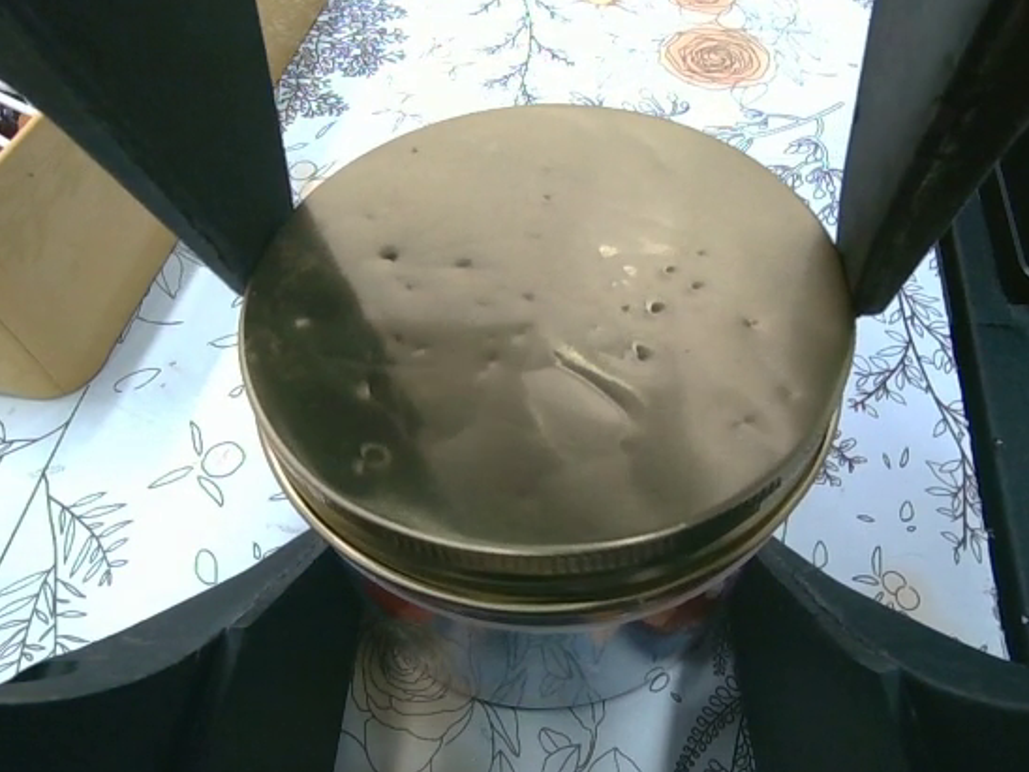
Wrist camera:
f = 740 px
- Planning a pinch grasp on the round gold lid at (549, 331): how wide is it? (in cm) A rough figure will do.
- It's about 8 cm across.
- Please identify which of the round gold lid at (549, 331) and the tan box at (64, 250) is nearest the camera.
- Should be the round gold lid.
